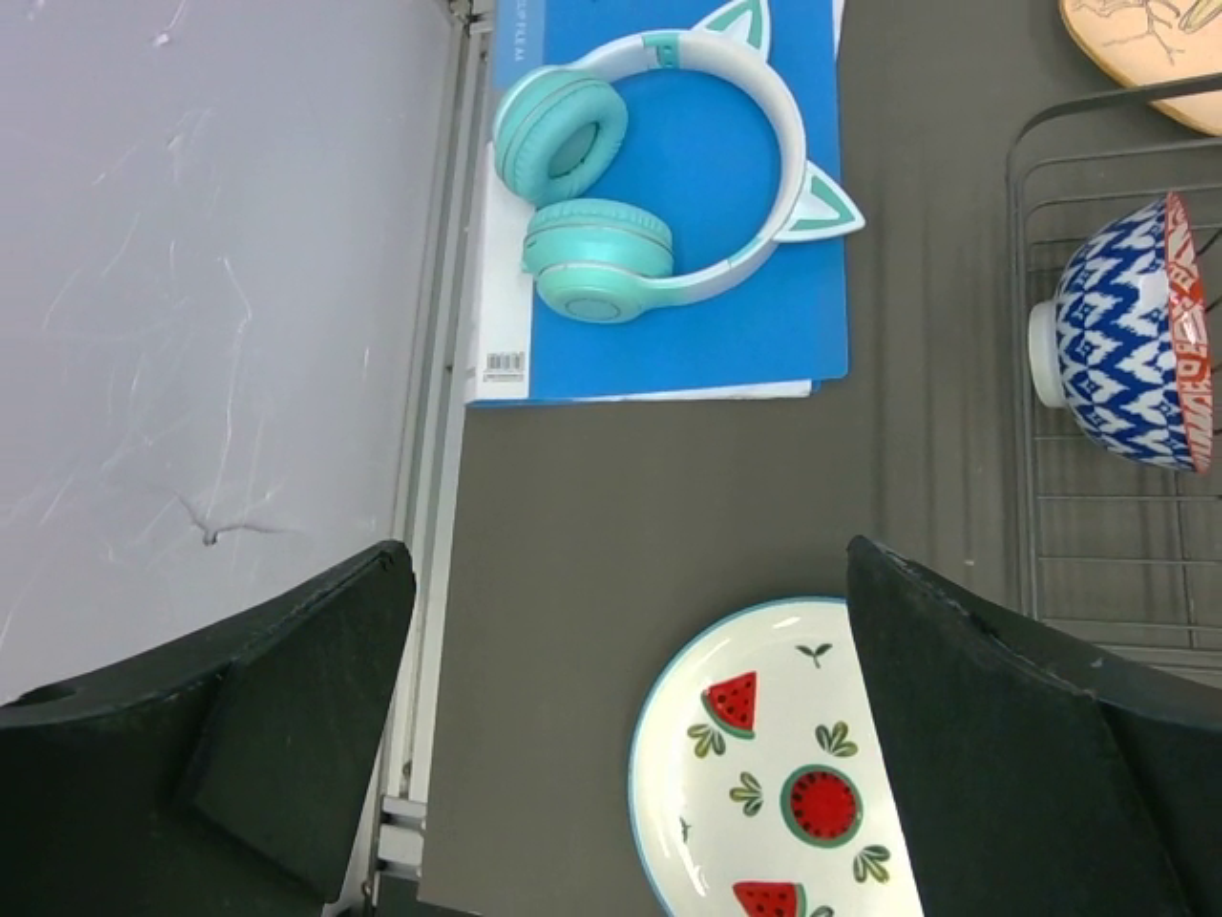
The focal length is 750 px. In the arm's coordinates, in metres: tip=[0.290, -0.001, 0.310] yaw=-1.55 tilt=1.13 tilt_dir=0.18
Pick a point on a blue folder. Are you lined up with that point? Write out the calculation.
Blue folder: pixel (764, 325)
Spot straight below the gripper: (791, 607)
Gap right in the picture ~ -0.009 m
Gap up in the picture ~ 0.166 m
Picture right, in the arm's axes = (cos(yaw), sin(yaw)) = (cos(-1.55), sin(-1.55)) = (0.021, -1.000)
Picture up, in the arm's axes = (-sin(yaw), cos(yaw)) = (1.000, 0.021)
Move = gap right * picture right + gap up * picture up = -0.009 * (0.021, -1.000) + 0.166 * (1.000, 0.021) = (0.166, 0.012) m
Target = tip + move = (0.290, -0.001) + (0.166, 0.012) = (0.456, 0.011) m
Distance to move = sqrt(0.166**2 + 0.012**2) = 0.166 m
Lined up (within 0.02 m)? 0.166 >= 0.02, so no
